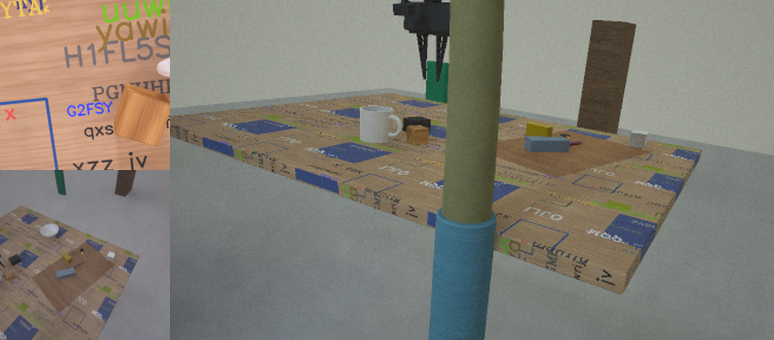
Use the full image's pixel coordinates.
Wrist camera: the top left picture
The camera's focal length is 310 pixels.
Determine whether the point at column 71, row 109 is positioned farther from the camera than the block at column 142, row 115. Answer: yes
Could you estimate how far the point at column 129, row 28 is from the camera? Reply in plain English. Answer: The camera is 29 centimeters from the point at column 129, row 28.
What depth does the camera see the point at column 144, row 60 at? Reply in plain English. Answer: The point at column 144, row 60 sits about 29 centimeters away.
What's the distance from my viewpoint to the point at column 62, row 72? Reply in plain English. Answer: Depth: 30 centimeters.
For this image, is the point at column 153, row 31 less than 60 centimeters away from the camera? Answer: yes
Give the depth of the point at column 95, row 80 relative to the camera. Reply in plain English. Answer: The camera is 30 centimeters from the point at column 95, row 80.
